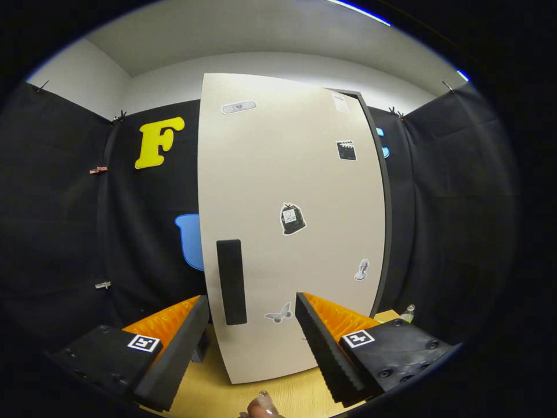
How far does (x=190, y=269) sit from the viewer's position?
0.73 metres

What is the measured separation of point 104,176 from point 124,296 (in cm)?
76.6

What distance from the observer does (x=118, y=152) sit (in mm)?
747

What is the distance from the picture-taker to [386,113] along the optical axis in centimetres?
85.3

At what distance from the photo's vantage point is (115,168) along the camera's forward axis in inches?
28.36

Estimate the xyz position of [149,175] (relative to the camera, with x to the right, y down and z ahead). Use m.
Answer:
(-0.619, -0.202, 0.765)

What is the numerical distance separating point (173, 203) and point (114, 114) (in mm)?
1030

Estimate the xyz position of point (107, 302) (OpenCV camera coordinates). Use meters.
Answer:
(-0.868, 0.560, 0.559)

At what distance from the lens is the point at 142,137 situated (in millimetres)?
779

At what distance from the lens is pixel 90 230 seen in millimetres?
590

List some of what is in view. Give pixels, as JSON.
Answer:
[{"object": "butterfly", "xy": [279, 316]}, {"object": "clapperboard", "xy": [346, 150]}, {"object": "small bottle", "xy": [407, 313]}, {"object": "shoe cabinet door", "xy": [291, 232]}, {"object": "microphone", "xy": [362, 270]}, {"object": "long dark vertical handle", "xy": [231, 281]}]

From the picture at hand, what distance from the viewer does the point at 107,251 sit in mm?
655

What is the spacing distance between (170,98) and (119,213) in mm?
862

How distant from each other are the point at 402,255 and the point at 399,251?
0.135ft

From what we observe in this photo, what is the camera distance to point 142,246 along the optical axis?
2.295 feet
